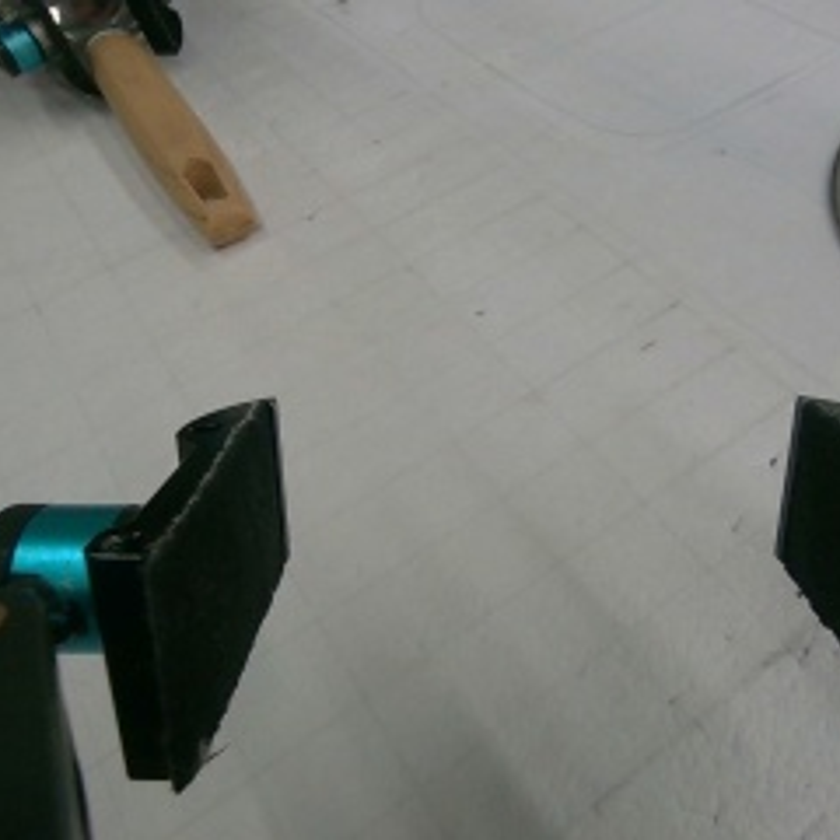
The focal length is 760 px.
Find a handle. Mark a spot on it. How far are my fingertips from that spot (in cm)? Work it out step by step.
Where the fingertips would meet: at (514, 463), depth ≈ 11.2 cm
Handle: at (180, 148), depth ≈ 23.6 cm
Ahead = object depth - fingertip depth = 23.6 - 11.2 = 12.4 cm
Right of the fingertips ≈ -9.4 cm
Down from the fingertips ≈ -9.1 cm
Distance = sqrt(ahead^2 + right^2 + down^2) = sqrt(12.4^2 + (-9.4)^2 + (-9.1)^2) = 18.0 cm
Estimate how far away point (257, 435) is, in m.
0.104
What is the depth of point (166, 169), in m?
0.235
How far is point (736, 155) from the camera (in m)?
0.233
